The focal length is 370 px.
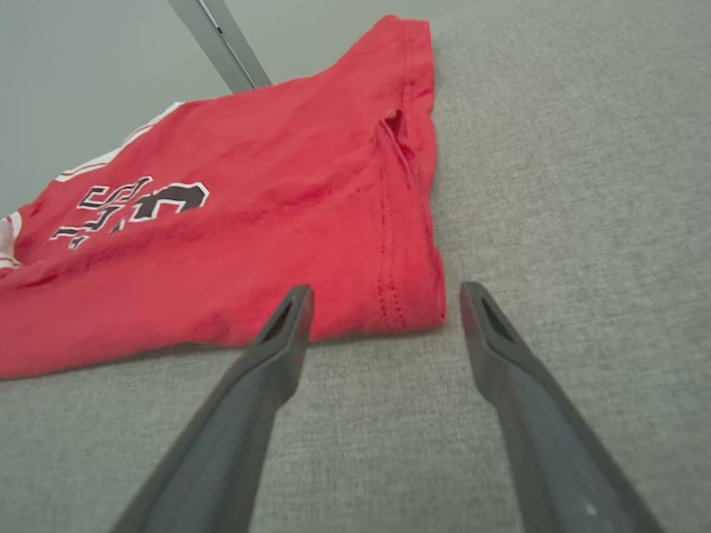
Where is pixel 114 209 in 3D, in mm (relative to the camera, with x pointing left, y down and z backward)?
(173, -41, -268)

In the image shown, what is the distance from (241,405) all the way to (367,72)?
8.52 inches

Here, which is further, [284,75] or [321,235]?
[284,75]

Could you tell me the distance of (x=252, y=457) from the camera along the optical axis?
0.223ft

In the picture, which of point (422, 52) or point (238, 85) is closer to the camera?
point (422, 52)

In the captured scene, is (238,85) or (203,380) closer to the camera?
(203,380)

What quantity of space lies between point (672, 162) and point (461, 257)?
0.083m

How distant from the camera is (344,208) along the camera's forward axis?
0.536ft

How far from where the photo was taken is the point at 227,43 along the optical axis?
618mm

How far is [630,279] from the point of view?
10.7cm

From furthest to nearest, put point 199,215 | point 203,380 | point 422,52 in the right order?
point 422,52 → point 199,215 → point 203,380

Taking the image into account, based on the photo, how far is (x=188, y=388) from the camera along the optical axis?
14.9 cm

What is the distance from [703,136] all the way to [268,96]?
0.856ft

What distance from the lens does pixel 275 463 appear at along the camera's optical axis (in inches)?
4.67

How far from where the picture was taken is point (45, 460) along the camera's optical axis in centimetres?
15.9

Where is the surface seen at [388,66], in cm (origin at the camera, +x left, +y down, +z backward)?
(-2.0, -12.3, -22.3)

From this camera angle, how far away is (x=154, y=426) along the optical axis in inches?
5.72

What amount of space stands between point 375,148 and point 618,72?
120mm

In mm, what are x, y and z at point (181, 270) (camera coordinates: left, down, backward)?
(85, 2, -183)

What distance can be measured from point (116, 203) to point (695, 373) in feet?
1.082

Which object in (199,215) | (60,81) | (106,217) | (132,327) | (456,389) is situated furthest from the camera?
(60,81)

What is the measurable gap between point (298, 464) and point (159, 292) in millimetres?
111

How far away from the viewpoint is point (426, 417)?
10.8 cm
